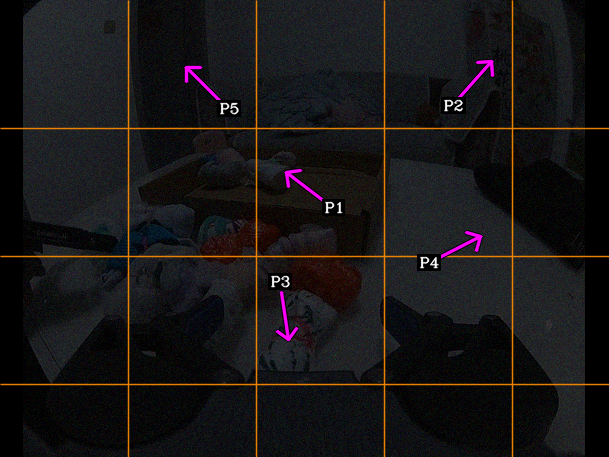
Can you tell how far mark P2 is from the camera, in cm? 85.3
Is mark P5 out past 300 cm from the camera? nope
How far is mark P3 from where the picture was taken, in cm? 13.6
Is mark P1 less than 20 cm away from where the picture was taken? nope
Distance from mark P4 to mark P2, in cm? 136.2
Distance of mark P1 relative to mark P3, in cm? 27.7
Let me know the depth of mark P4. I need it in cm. 26.1
